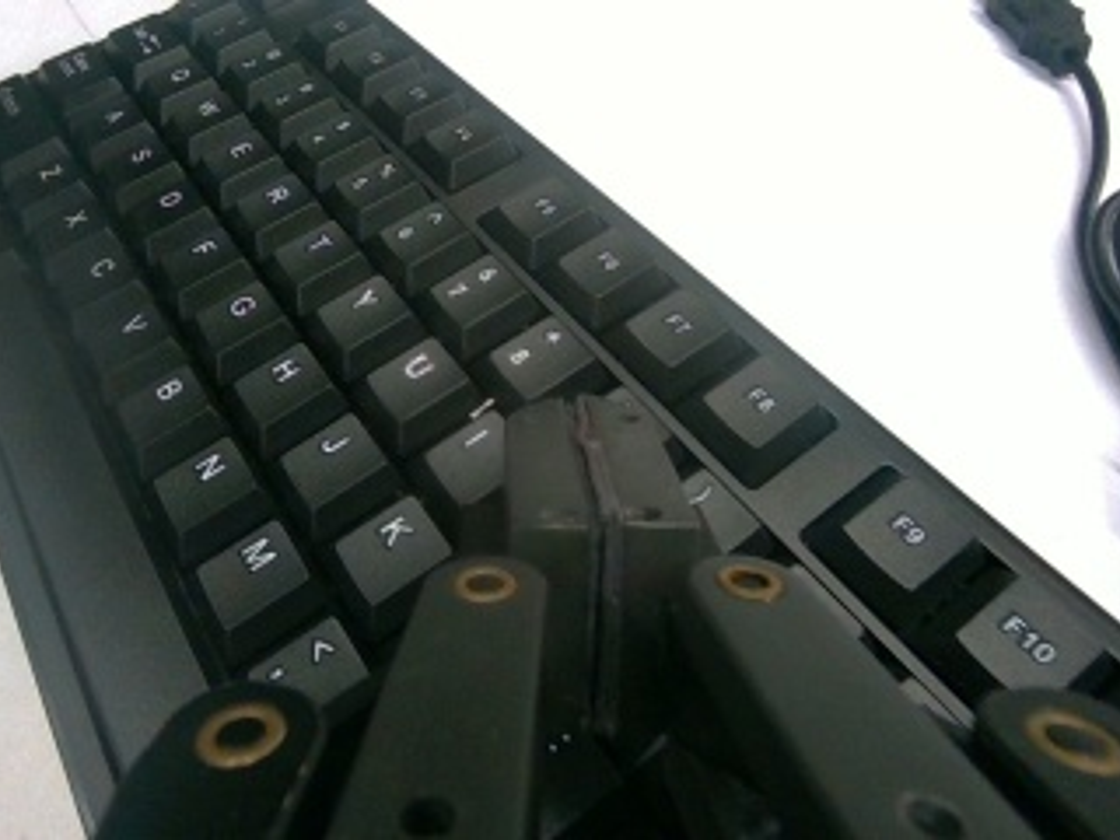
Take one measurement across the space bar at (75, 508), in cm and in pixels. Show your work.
Real size: about 1.6 cm
Endpoints: (30, 525), (119, 493)
Apparent size = sqrt((119 - 30)^2 + (525 - 493)^2) = 95 px
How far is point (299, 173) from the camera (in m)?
0.167
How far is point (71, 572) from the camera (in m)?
0.118
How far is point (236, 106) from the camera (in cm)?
17.6
